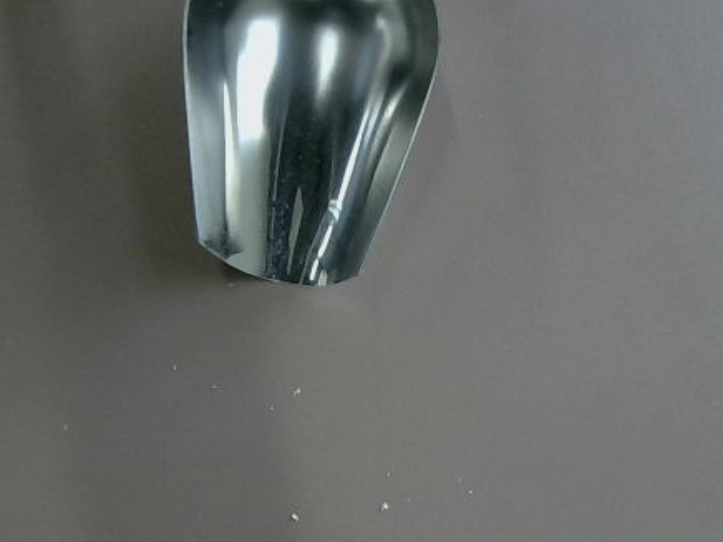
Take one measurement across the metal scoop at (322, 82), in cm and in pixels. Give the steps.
Real size ≈ 9.3 cm
Opposite edges: (186, 82), (430, 82)
Apparent size = 430 - 186 = 244 px
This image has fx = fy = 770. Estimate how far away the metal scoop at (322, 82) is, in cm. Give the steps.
Distance = focal length * real size / apparent size = 770 * 9.3 / 244 = 29.3 cm
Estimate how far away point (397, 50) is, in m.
0.298
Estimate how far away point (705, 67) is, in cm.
32.9
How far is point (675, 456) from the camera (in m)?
0.336
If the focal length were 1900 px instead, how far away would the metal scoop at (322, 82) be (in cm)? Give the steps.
Distance = focal length * real size / apparent size = 1900 * 9.3 / 244 = 72.4 cm
